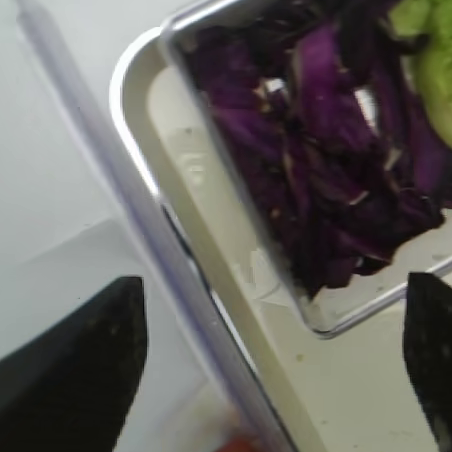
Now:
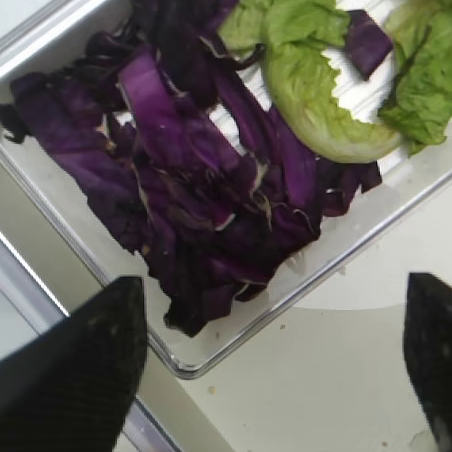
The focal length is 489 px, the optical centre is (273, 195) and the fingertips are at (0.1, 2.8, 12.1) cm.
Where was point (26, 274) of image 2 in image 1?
[164, 220]
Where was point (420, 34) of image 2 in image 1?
out of view
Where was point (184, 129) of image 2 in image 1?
[335, 104]
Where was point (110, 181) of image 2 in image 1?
[262, 141]
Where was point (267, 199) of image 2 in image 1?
[395, 183]
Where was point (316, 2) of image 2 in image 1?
out of view
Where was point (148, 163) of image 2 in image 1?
[299, 130]
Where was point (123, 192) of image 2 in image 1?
[271, 154]
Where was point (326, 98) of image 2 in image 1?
out of view
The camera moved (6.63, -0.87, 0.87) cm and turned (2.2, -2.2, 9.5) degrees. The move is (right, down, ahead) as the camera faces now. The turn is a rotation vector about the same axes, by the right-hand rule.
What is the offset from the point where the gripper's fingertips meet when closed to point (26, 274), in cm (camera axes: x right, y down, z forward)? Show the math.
Match in image 1: (164, 220)
Lens distortion: small
Without the rotation = (164, 220) rotated by (-2.2, 2.2, -9.5) degrees = (190, 255)
Parallax in x = 190 - 26 = 164 px
Pixels from centre = 190 - 273 = -83 px
Depth = (focal length * move right - pixels from centre * move ahead) / parallax = (489 * 6.63 - (-83) * 0.87) / 164 = (3242.07 - (-72.21)) / 164 = 3314.28 / 164 = 20.2 cm
Right of the camera = (x - centre x) * depth / focal length = (26 - 273) * 20.2 / 489 = -10.2 cm
Down from the camera = (y - centre y) * depth / focal length = (274 - 195) * 20.2 / 489 = 3.3 cm
Offset = (right, down, depth) - fingertips = (-10.2, 3.3, 20.2) - (0.1, 2.8, 12.1) = (-10.3, 0.5, 8.1) cm
Between the fingers? no
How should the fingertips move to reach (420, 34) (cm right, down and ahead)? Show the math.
Match in image 1: out of view, so can't triangulate
Depth by eye: about 21.2 cm
Right of the camera = (x - centre x) * depth / focal length = (420 - 273) * 21.2 / 489 = 6.4 cm
Down from the camera = (y - centre y) * depth / focal length = (34 - 195) * 21.2 / 489 = -7.0 cm
Offset = (right, down, depth) - fingertips = (6.4, -7.0, 21.2) - (0.1, 2.8, 12.1) = (6.3, -9.8, 9.1) cm
Between the fingers? no
